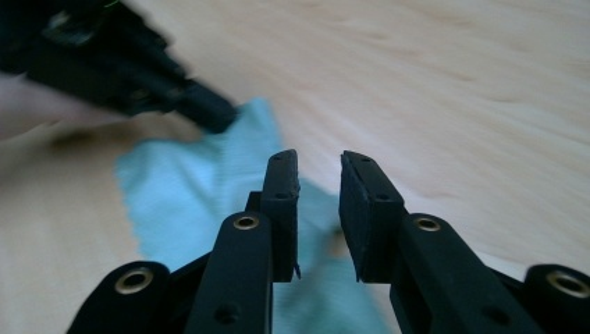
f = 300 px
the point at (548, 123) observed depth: 19.7 cm
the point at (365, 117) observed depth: 22.0 cm
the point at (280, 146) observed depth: 21.0 cm
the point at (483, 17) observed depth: 27.0 cm
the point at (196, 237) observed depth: 18.1 cm
